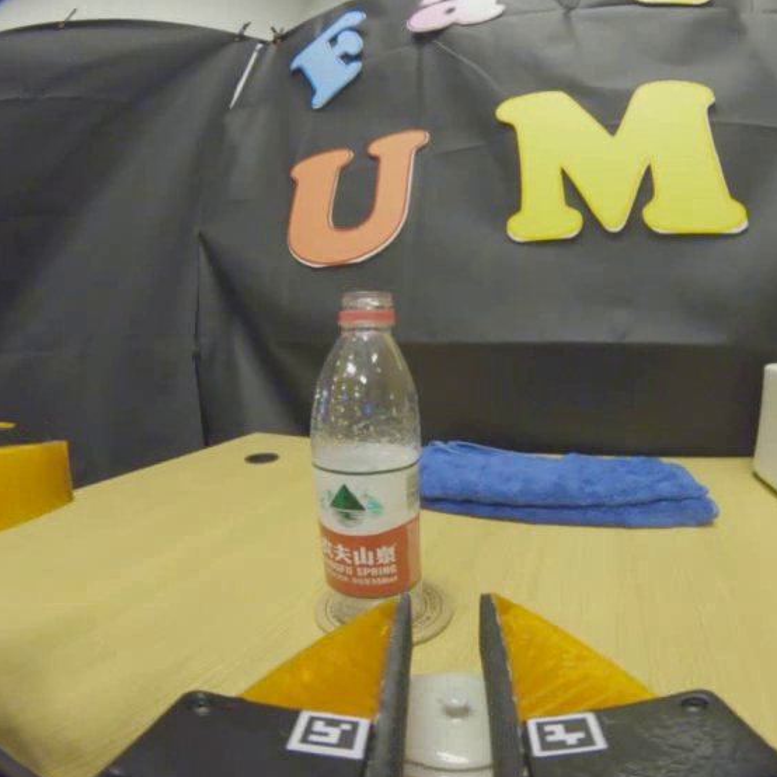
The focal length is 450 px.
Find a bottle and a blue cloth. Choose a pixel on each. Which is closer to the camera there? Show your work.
Bottle: at (368, 413), depth ≈ 23.0 cm
Blue cloth: at (574, 490), depth ≈ 44.6 cm
Comparison: 23.0 < 44.6
Answer: bottle
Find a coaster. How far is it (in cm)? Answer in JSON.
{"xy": [337, 609], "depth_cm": 26.4}
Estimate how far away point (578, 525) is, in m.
0.420
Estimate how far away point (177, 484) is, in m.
0.553
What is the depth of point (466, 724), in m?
0.063
